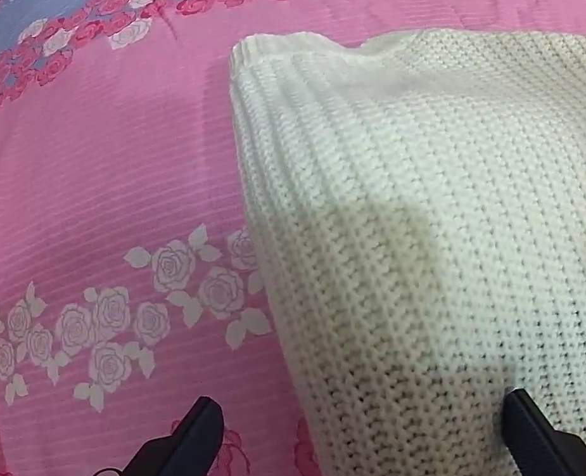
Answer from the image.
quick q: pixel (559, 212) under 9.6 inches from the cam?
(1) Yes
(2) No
1

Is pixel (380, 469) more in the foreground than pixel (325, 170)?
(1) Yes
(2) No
1

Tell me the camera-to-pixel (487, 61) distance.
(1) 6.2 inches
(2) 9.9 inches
1

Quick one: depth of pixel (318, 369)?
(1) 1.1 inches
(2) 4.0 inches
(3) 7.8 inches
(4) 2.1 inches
2

